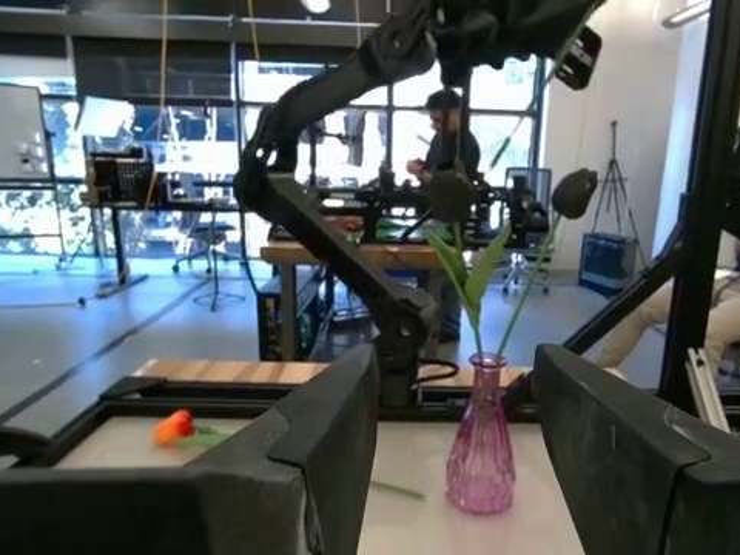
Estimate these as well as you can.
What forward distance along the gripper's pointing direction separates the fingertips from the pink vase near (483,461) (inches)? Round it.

approximately 11 inches

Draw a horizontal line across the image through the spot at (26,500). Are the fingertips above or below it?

above

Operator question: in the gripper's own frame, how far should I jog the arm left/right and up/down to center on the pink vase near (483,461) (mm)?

right by 57 millimeters and down by 263 millimeters

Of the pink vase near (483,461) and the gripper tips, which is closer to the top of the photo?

the gripper tips

